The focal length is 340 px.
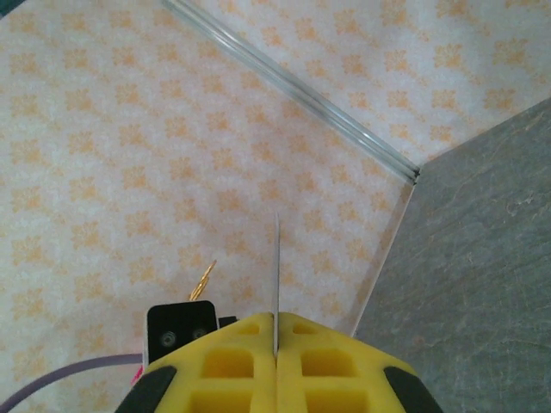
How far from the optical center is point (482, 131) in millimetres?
677

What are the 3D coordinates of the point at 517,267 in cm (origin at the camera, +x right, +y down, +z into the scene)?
(29.1, 7.7, 40.7)

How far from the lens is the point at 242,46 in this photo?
807 millimetres

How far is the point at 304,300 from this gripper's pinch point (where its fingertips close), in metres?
0.654

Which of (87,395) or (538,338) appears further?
(87,395)

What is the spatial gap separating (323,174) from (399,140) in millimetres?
207

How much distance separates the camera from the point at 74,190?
636mm

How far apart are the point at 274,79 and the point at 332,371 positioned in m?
0.823

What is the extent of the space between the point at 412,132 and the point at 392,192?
161 mm

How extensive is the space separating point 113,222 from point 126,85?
300 millimetres

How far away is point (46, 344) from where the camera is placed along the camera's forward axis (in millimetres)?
562

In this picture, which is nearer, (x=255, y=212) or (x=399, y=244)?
(x=399, y=244)

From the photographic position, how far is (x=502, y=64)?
1.825 feet

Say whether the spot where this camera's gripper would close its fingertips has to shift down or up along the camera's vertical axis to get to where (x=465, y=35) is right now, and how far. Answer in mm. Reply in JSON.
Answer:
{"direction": "up", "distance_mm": 313}

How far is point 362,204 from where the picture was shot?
2.708 ft

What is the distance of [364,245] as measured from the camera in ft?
2.622

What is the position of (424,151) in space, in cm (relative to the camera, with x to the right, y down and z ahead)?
(35.1, -12.7, 80.6)

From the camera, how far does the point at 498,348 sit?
0.368 m

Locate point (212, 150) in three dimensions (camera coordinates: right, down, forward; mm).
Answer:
(-147, -118, 742)

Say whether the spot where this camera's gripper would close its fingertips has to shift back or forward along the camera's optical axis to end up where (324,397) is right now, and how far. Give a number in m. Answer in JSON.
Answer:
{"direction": "back", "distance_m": 0.035}

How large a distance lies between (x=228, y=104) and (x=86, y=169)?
33.1 cm

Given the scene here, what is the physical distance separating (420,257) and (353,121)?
393mm

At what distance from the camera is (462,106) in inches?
25.83

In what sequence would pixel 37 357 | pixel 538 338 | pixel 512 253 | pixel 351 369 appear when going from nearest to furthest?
1. pixel 351 369
2. pixel 538 338
3. pixel 512 253
4. pixel 37 357

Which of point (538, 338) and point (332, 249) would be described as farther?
point (332, 249)

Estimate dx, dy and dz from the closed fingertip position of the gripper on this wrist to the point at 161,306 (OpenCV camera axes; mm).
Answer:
(-71, 27, 109)

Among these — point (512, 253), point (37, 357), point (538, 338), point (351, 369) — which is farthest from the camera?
point (37, 357)
